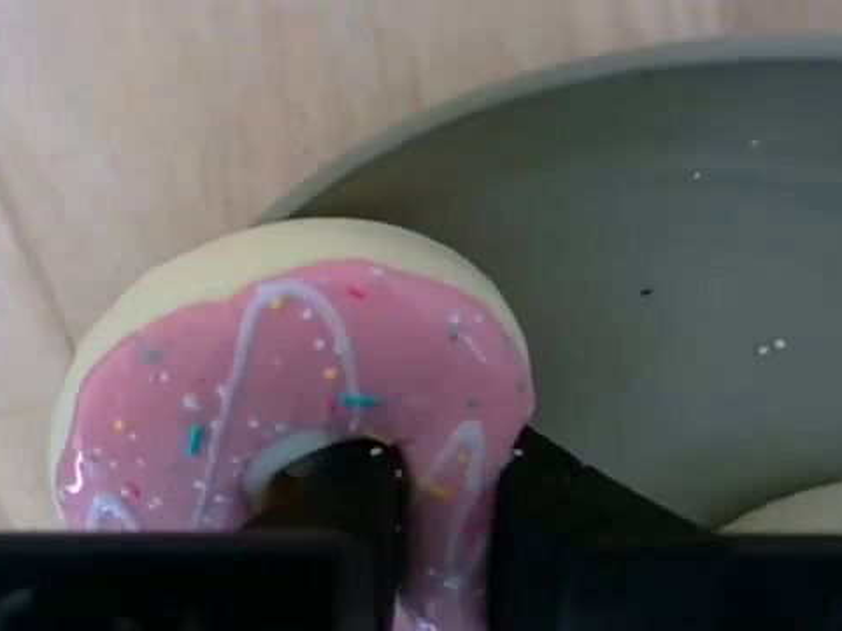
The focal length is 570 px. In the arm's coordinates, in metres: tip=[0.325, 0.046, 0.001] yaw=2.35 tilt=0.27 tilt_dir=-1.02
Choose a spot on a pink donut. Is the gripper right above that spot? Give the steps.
Pink donut: pixel (288, 395)
Where the gripper would land: (431, 413)
Gap right in the picture ≈ -0.016 m
Gap up in the picture ≈ 0.016 m
Picture right, in the arm's axes = (cos(yaw), sin(yaw)) = (cos(2.35), sin(2.35)) = (-0.703, 0.711)
Picture up, in the arm's axes = (-sin(yaw), cos(yaw)) = (-0.711, -0.703)
Move = gap right × picture right + gap up × picture up = -0.016 × (-0.703, 0.711) + 0.016 × (-0.711, -0.703) = (0.000, -0.023) m
Goal = tip + move = (0.325, 0.046) + (0.000, -0.023) = (0.325, 0.023) m
Distance to move = √(0.000² + (-0.023)²) = 0.023 m
Lined up (within 0.02 m)? 0.023 ≥ 0.02, so no
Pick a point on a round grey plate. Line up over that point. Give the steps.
Round grey plate: pixel (725, 230)
Where the gripper would land: (431, 413)
Gap right in the picture ≈ 0.047 m
Gap up in the picture ≈ 0.036 m
Picture right, in the arm's axes = (cos(yaw), sin(yaw)) = (cos(2.35), sin(2.35)) = (-0.703, 0.711)
Picture up, in the arm's axes = (-sin(yaw), cos(yaw)) = (-0.711, -0.703)
Move = gap right × picture right + gap up × picture up = 0.047 × (-0.703, 0.711) + 0.036 × (-0.711, -0.703) = (-0.059, 0.008) m
Goal = tip + move = (0.325, 0.046) + (-0.059, 0.008) = (0.266, 0.054) m
Distance to move = √((-0.059)² + 0.008²) = 0.060 m
Lined up before moving (within 0.02 m)? 0.060 ≥ 0.02, so no
